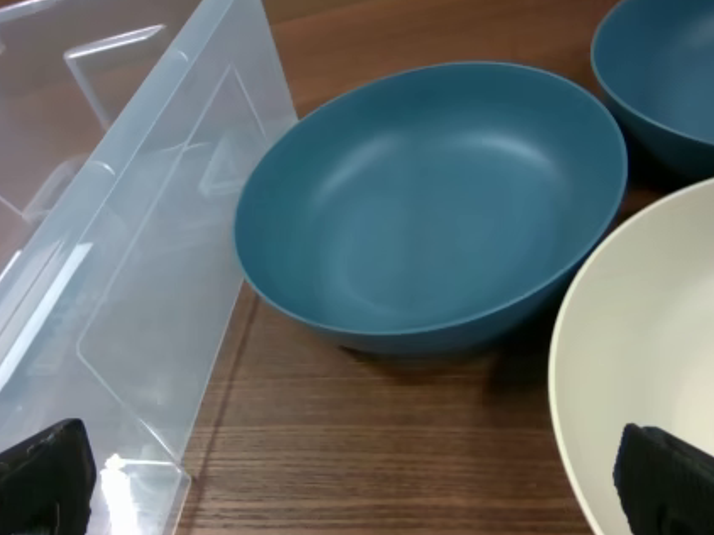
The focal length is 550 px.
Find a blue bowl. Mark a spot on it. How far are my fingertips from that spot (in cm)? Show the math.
Where the fingertips would meet: at (367, 448), depth ≈ 9.5 cm
Blue bowl: at (428, 204), depth ≈ 33.4 cm
Forward = object depth - fingertip depth = 33.4 - 9.5 = 23.9 cm
Right of the fingertips ≈ 3.7 cm
Down from the fingertips ≈ -6.1 cm
Total distance = √(forward² + right² + down²) = √(23.9² + 3.7² + (-6.1)²) = 24.9 cm
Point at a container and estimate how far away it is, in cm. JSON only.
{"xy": [48, 148], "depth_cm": 48.2}
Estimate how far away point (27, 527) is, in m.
0.08
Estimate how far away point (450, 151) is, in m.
0.36
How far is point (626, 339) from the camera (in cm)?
22.0
